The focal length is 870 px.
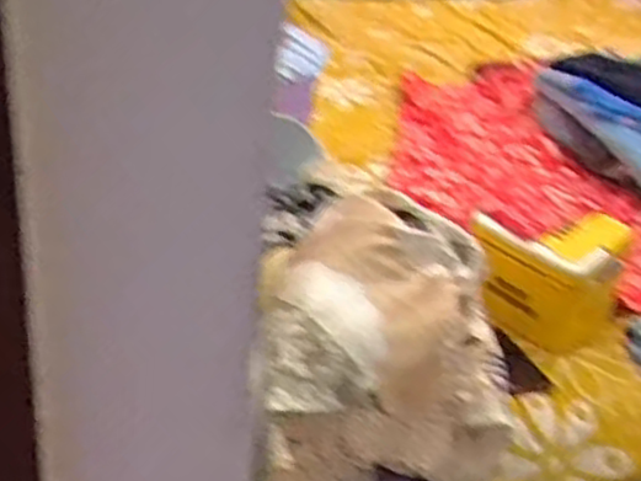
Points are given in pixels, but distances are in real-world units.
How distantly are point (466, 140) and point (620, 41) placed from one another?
1050mm

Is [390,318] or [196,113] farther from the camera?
[390,318]

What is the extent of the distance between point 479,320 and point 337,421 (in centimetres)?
24.7

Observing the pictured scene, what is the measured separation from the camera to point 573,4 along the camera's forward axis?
2.485 m

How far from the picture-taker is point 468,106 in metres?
1.910

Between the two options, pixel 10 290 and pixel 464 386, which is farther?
pixel 464 386

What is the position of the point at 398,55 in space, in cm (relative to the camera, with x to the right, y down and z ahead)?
(19.0, -45.3, 213.3)

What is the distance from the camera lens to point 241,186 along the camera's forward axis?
40.7 centimetres

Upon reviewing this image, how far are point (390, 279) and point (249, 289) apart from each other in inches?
23.32

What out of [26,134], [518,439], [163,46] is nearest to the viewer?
[26,134]

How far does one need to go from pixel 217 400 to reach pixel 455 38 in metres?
1.889

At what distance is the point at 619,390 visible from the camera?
1234mm

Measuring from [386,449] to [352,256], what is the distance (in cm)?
22.5

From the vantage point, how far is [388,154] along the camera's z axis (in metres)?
1.733

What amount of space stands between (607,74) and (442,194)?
17.71 inches

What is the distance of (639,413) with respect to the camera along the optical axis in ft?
3.977

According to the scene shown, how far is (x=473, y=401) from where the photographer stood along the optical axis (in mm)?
1025

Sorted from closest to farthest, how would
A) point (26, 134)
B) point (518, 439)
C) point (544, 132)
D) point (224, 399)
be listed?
point (26, 134)
point (224, 399)
point (518, 439)
point (544, 132)

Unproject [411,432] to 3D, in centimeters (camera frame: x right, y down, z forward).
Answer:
(10.2, 21.4, 97.2)

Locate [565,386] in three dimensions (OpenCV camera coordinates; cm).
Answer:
(34.0, 20.3, 121.4)

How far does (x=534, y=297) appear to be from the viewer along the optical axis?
1280mm

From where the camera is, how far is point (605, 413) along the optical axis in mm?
1195
